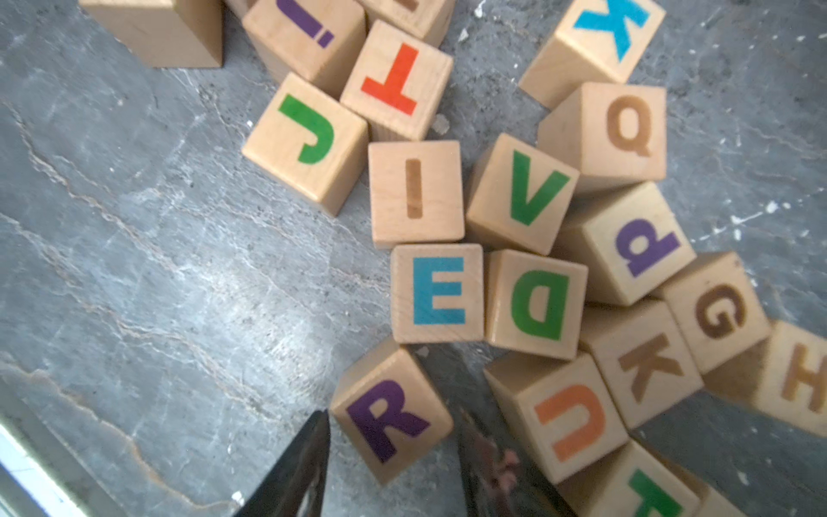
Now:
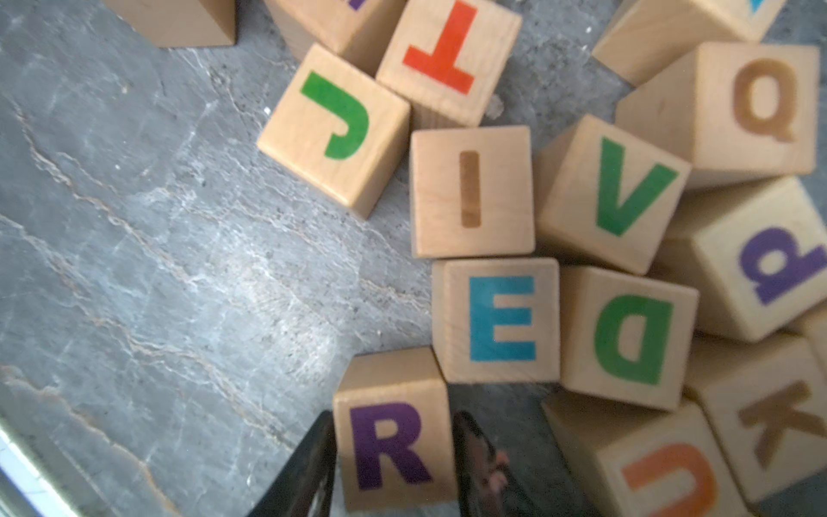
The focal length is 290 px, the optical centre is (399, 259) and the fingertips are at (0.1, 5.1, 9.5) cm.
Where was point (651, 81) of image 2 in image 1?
[557, 108]
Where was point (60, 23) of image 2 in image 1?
[60, 42]
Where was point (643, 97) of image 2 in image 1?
[553, 120]
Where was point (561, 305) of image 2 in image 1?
[485, 280]
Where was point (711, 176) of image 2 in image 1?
[595, 180]
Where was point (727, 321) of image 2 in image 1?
[609, 290]
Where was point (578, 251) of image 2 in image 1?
[498, 237]
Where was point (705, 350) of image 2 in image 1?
[594, 314]
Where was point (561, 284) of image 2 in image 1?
[484, 264]
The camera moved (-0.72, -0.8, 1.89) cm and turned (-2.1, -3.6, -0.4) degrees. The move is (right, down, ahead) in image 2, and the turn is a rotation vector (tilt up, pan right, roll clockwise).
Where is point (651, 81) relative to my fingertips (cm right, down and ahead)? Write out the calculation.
Match in image 1: (557, 108)
Lens distortion: small
Corrected for the turn = (557, 108) rotated by (2.1, 3.6, 0.4) degrees = (586, 89)
Disparity in x = 586 - 651 = -65 px
Pixels from centre = 586 - 399 = 187 px
Depth = (focal length × move right - pixels from centre × move ahead) / disparity = (290 × (-0.72) - 187 × 1.89) / (-65) = (-208.8 - 353.43) / (-65) = -562.23 / (-65) = 8.6 cm
Right of the camera ≈ 7.5 cm
Down from the camera ≈ -5.0 cm
From the fingertips = (right, down, depth) - fingertips = (7.5, -5.0, 8.6) - (0.1, 5.1, 9.5) = (7.4, -10.1, -0.9) cm
Is that point where the fingertips would close? no
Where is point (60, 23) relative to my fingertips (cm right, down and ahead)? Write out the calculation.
Match in image 1: (60, 42)
Lens distortion: small
Corrected for the turn = (60, 42) rotated by (2.1, 3.6, 0.4) degrees = (93, 38)
Disparity in x = 93 - 60 = 33 px
Pixels from centre = 93 - 399 = -306 px
Depth = (focal length × move right - pixels from centre × move ahead) / disparity = (290 × (-0.72) - (-306) × 1.89) / 33 = (-208.8 - (-578.34)) / 33 = 369.54 / 33 = 11.2 cm
Right of the camera ≈ -13.2 cm
Down from the camera ≈ -8.6 cm
From the fingertips = (right, down, depth) - fingertips = (-13.2, -8.6, 11.2) - (0.1, 5.1, 9.5) = (-13.3, -13.7, 1.7) cm
Is that point where the fingertips would close? no
